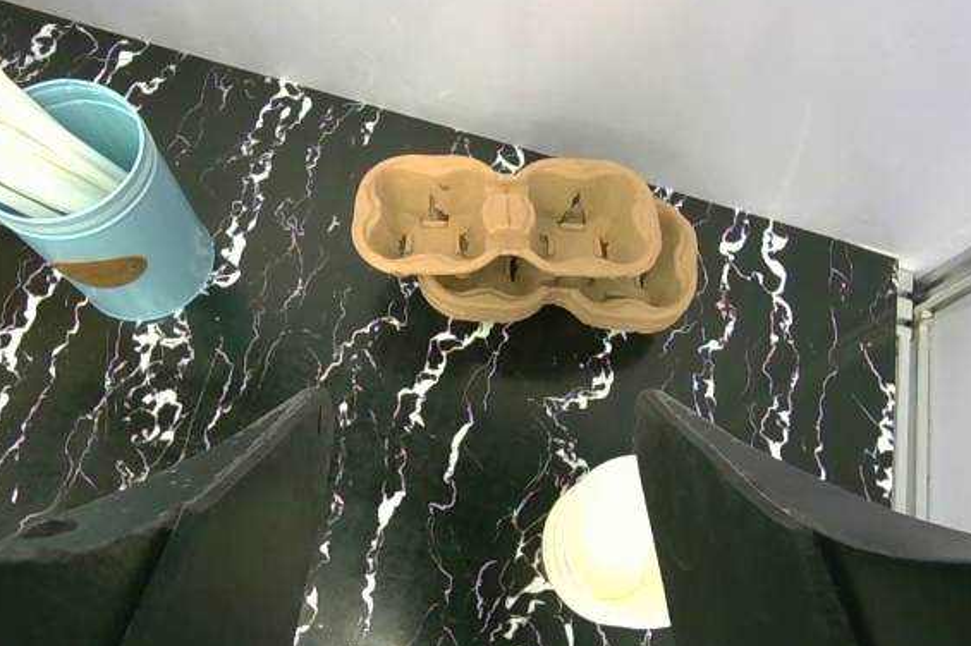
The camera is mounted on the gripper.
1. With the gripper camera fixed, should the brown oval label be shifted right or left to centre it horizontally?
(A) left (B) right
B
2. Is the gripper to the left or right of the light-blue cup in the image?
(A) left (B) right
B
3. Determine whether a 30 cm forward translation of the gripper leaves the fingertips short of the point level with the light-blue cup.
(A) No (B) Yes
A
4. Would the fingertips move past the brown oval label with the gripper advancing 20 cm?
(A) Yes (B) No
B
